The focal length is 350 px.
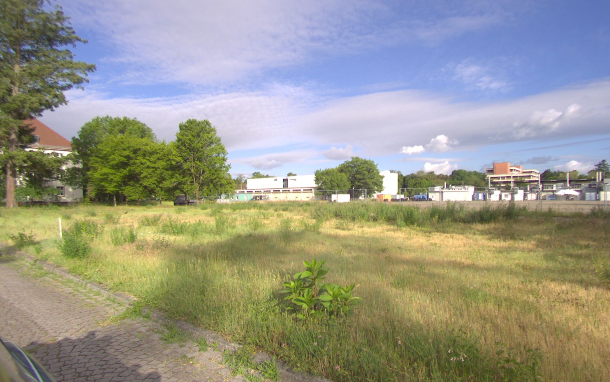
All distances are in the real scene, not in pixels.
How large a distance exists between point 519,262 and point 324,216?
36.7 ft

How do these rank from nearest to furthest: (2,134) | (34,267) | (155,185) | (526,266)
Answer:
(526,266), (34,267), (2,134), (155,185)

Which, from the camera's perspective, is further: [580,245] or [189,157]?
[189,157]

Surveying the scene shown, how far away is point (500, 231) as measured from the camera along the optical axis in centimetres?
1246

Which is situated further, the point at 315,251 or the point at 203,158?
the point at 203,158

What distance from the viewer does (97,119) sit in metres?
70.3

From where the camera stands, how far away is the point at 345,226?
1452 centimetres

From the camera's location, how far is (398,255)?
871cm

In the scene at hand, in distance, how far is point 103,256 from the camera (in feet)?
24.8

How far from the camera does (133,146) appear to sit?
52.9 m

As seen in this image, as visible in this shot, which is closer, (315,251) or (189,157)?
(315,251)

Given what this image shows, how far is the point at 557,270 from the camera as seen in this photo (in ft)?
22.1

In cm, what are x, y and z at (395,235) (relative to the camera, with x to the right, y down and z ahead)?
(331, 156, 1255)

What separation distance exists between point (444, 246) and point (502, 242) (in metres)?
2.30

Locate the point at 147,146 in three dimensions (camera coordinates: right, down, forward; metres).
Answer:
(-25.11, -6.90, 55.59)

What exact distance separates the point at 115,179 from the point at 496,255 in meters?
54.8

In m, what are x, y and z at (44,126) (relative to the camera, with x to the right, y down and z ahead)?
(-56.60, -13.65, 76.15)

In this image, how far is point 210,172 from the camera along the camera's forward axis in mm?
43619

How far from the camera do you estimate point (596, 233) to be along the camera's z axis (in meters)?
10.8

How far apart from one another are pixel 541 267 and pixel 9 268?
39.3 feet

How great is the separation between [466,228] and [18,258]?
1478 centimetres

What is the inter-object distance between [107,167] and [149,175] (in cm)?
847

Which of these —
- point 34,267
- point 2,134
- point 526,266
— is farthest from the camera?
point 2,134
